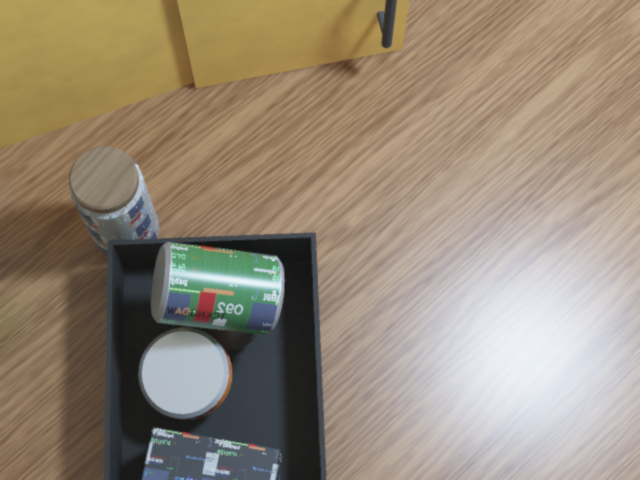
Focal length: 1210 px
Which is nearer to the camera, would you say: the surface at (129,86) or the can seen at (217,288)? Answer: The can seen at (217,288)
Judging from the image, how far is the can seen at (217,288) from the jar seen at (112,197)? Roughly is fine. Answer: 13 centimeters
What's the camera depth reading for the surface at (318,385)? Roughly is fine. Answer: 112 centimeters
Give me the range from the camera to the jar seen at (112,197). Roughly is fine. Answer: 110 centimeters
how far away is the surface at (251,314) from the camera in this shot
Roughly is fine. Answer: 110 centimeters
